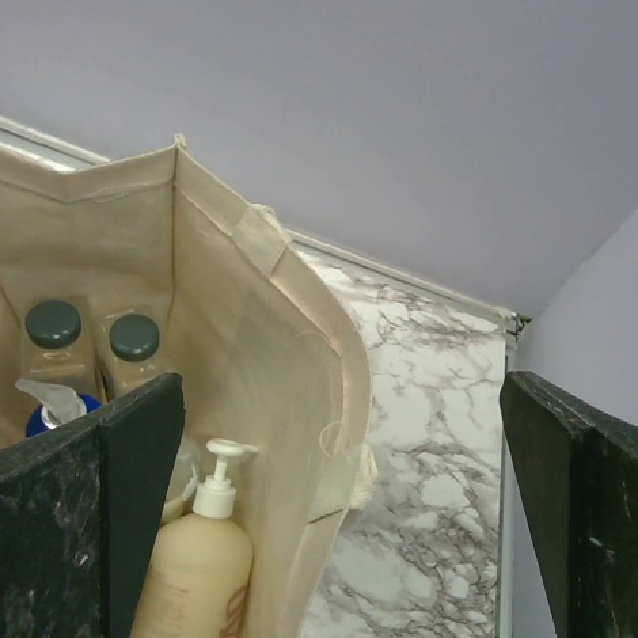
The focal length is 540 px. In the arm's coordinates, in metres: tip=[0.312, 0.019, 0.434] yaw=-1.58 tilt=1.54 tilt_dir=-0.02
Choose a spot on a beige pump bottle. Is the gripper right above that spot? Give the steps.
Beige pump bottle: at (194, 591)
Going straight down, the gripper lands at: (225, 596)
Gap right in the picture ≈ -0.022 m
Gap up in the picture ≈ 0.001 m
Picture right, in the arm's axes = (cos(yaw), sin(yaw)) = (cos(-1.58), sin(-1.58)) = (-0.009, -1.000)
Picture up, in the arm's axes = (-sin(yaw), cos(yaw)) = (1.000, -0.009)
Move = gap right * picture right + gap up * picture up = -0.022 * (-0.009, -1.000) + 0.001 * (1.000, -0.009) = (0.001, 0.022) m
New position = tip + move = (0.312, 0.019) + (0.001, 0.022) = (0.313, 0.041) m
Distance to move = sqrt(0.001^2 + 0.022^2) = 0.022 m
Lined up (within 0.02 m)? 0.022 >= 0.02, so no
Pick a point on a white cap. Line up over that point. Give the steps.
White cap: at (216, 494)
Going straight down, the gripper lands at: (225, 596)
Gap right in the picture ≈ -0.019 m
Gap up in the picture ≈ 0.067 m
Picture right, in the arm's axes = (cos(yaw), sin(yaw)) = (cos(-1.58), sin(-1.58)) = (-0.009, -1.000)
Picture up, in the arm's axes = (-sin(yaw), cos(yaw)) = (1.000, -0.009)
Move = gap right * picture right + gap up * picture up = -0.019 * (-0.009, -1.000) + 0.067 * (1.000, -0.009) = (0.067, 0.018) m
New position = tip + move = (0.312, 0.019) + (0.067, 0.018) = (0.379, 0.037) m
Distance to move = sqrt(0.067^2 + 0.018^2) = 0.069 m
Lined up before the move (within 0.02 m)? 0.069 >= 0.02, so no
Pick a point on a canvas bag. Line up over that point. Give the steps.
Canvas bag: at (143, 230)
Going straight down, the gripper lands at: (225, 596)
Gap right in the picture ≈ -0.104 m
Gap up in the picture ≈ 0.214 m
Picture right, in the arm's axes = (cos(yaw), sin(yaw)) = (cos(-1.58), sin(-1.58)) = (-0.009, -1.000)
Picture up, in the arm's axes = (-sin(yaw), cos(yaw)) = (1.000, -0.009)
Move = gap right * picture right + gap up * picture up = -0.104 * (-0.009, -1.000) + 0.214 * (1.000, -0.009) = (0.215, 0.102) m
New position = tip + move = (0.312, 0.019) + (0.215, 0.102) = (0.527, 0.121) m
Distance to move = sqrt(0.215^2 + 0.102^2) = 0.238 m
Lined up before the move (within 0.02 m)? 0.238 >= 0.02, so no
